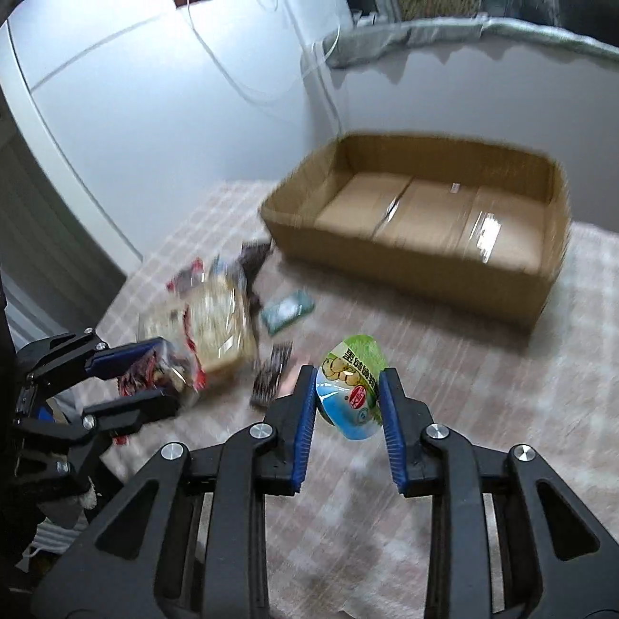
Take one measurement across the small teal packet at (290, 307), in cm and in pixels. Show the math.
True span: about 4.8 cm
Endpoints: (263, 325), (309, 295)
Span in the image = sqrt((309 - 263)^2 + (325 - 295)^2) = 55 px
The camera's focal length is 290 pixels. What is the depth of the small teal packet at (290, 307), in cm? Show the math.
Distance = focal length * true span / span in the image = 290 * 4.8 / 55 = 25.3 cm
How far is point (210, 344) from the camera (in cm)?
20.4
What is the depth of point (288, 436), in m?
0.07
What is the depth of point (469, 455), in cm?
6.3
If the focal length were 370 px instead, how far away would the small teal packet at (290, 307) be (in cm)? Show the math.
Distance = focal length * true span / span in the image = 370 * 4.8 / 55 = 32.3 cm
